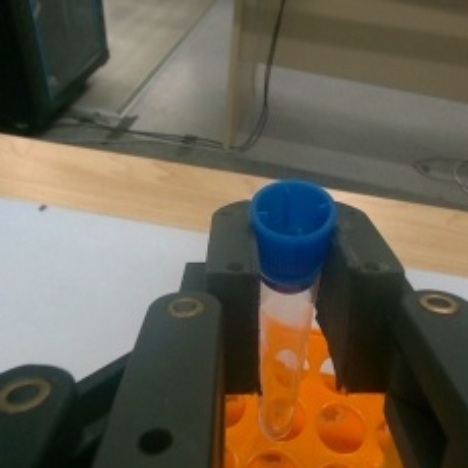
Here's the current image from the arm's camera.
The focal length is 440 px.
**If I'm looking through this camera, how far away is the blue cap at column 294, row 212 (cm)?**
9.6 centimetres

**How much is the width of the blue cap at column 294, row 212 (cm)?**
1.5 centimetres

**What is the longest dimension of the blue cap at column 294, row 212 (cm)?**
2.2 centimetres

